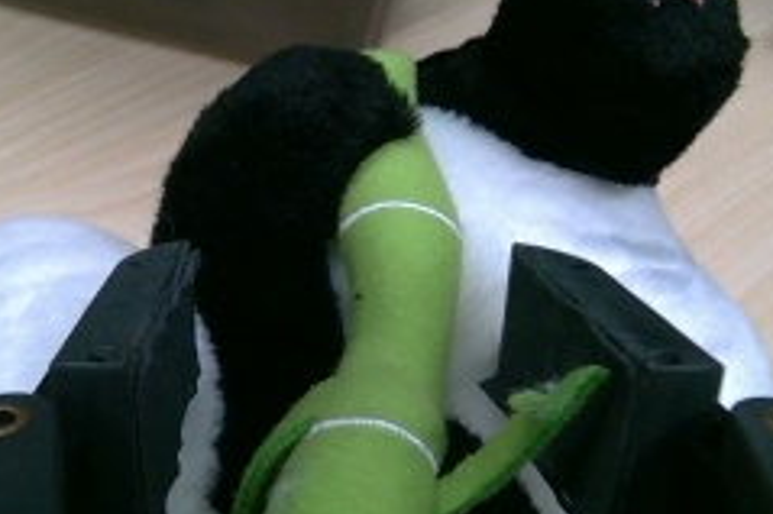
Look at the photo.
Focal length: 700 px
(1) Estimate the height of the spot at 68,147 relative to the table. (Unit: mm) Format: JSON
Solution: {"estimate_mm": 0}
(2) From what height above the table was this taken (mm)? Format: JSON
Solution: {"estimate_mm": 198}
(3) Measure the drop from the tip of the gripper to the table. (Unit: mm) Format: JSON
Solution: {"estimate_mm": 99}
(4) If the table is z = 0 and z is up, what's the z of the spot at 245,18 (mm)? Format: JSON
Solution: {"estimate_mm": 23}
